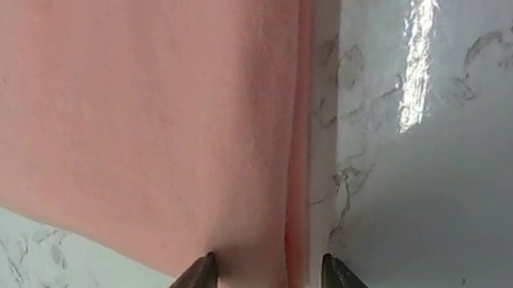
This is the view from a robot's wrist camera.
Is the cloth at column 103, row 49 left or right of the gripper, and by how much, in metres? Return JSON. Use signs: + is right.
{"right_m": -0.051}
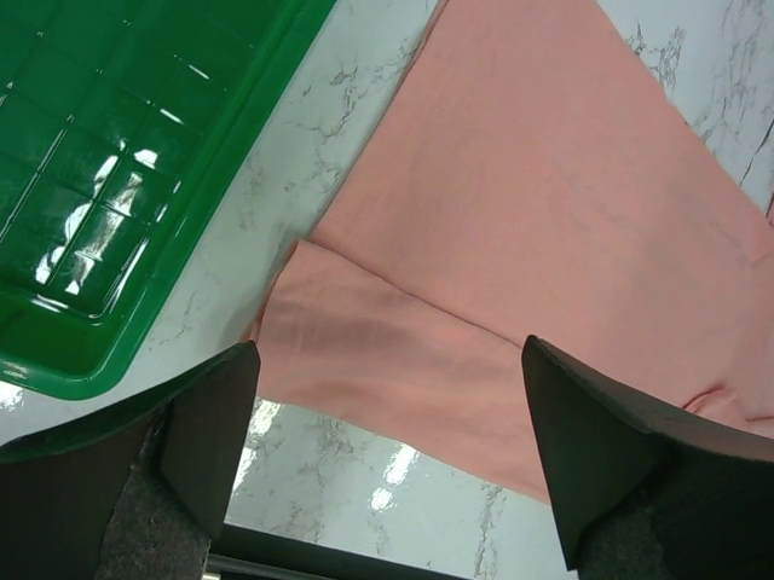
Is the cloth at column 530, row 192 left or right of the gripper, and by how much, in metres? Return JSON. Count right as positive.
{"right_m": 0.102}
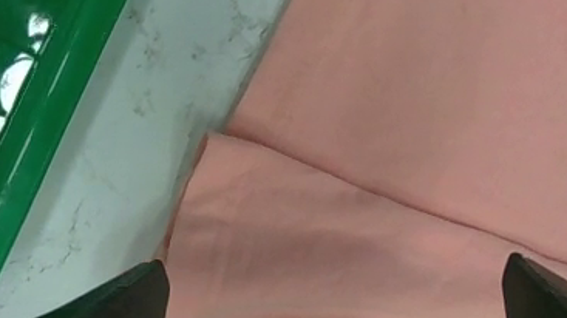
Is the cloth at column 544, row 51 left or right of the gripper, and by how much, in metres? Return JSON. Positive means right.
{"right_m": 0.110}
